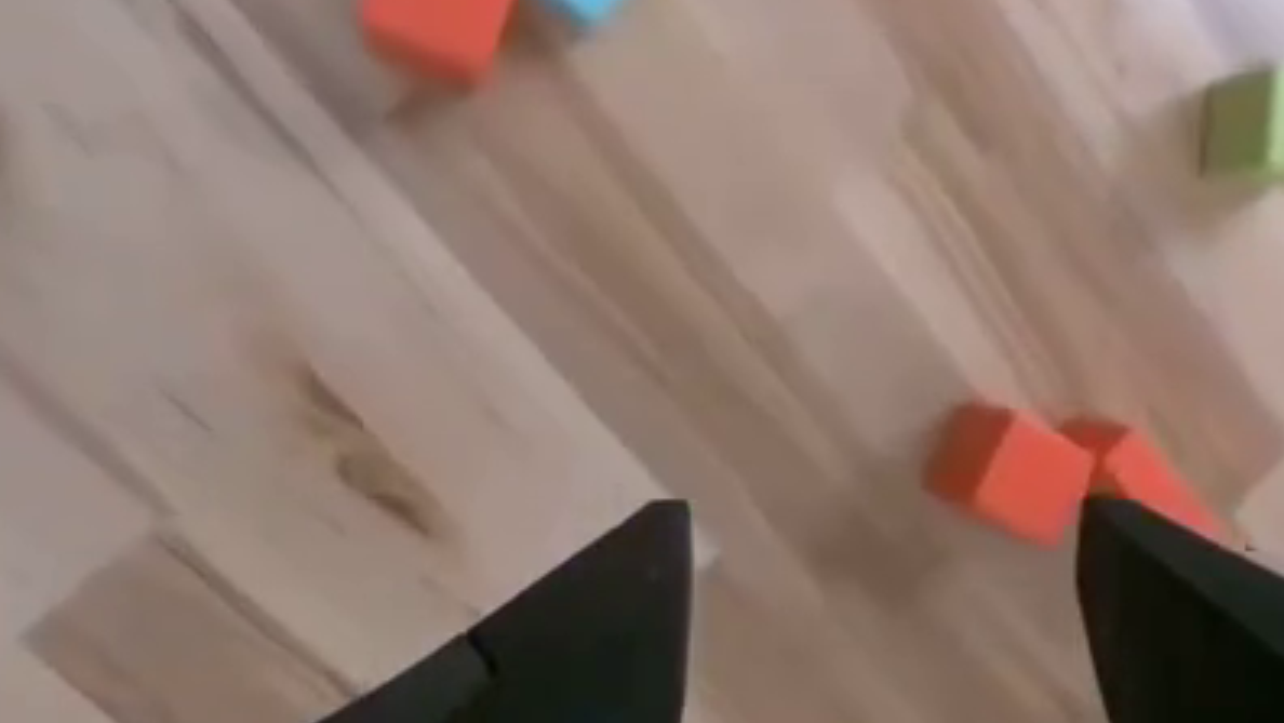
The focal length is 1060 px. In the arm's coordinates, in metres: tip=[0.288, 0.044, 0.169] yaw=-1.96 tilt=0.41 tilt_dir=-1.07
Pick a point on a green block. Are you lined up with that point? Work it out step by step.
Green block: pixel (1279, 108)
Spot straight below the gripper: (660, 399)
Error right in the picture ≈ 0.180 m
Error up in the picture ≈ 0.083 m
Picture right, in the arm's axes = (cos(yaw), sin(yaw)) = (cos(-1.96), sin(-1.96)) = (-0.379, -0.925)
Picture up, in the arm's axes = (-sin(yaw), cos(yaw)) = (0.925, -0.379)
Move = error right × picture right + error up × picture up = 0.180 × (-0.379, -0.925) + 0.083 × (0.925, -0.379) = (0.009, -0.198) m
Target = tip + move = (0.288, 0.044) + (0.009, -0.198) = (0.297, -0.154) m
Length of the move = √(0.009² + (-0.198)²) = 0.198 m
Lined up (within 0.02 m)? 0.198 ≥ 0.02, so no
